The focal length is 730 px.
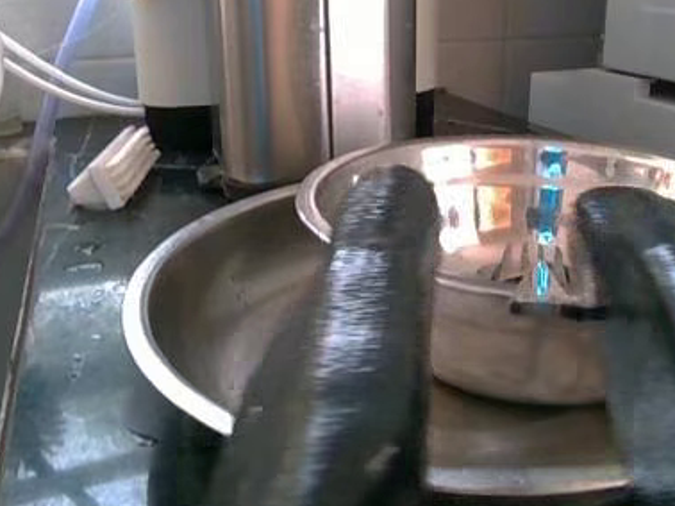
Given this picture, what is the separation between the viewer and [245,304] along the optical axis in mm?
245

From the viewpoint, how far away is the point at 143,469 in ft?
0.629

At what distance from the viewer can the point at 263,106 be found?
356 millimetres

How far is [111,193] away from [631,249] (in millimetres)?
324

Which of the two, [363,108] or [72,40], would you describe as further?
[72,40]

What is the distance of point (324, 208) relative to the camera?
0.759 ft

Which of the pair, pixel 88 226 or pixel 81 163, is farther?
pixel 81 163

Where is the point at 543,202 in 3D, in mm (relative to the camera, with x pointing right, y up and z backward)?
(75, 18, -253)

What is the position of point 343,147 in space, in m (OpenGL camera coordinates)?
(0.003, 0.055, -0.369)

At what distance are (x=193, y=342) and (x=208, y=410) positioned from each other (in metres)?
0.066

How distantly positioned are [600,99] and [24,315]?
0.415m

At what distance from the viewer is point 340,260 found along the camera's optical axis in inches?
2.90

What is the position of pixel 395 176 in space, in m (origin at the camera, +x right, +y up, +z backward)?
(0.008, 0.010, -0.094)

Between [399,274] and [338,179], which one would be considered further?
[338,179]

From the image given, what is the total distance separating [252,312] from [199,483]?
0.223 feet

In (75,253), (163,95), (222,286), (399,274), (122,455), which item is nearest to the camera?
(399,274)

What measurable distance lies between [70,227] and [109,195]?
0.085 feet

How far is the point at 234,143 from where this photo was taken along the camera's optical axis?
1.205 ft

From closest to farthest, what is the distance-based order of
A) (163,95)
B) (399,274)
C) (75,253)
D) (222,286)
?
1. (399,274)
2. (222,286)
3. (75,253)
4. (163,95)

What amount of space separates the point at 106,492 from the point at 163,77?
31.2 centimetres

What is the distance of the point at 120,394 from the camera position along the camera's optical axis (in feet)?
0.730

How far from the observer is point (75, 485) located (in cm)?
18.7

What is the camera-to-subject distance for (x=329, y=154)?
14.49 inches
